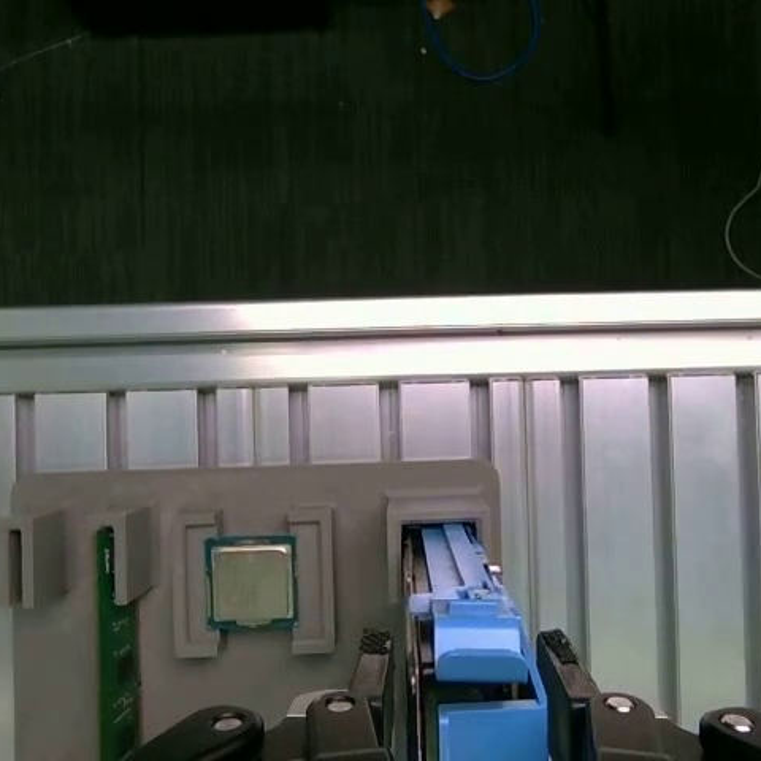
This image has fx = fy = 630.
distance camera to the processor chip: 25.1 cm
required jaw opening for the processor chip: 3.5 cm
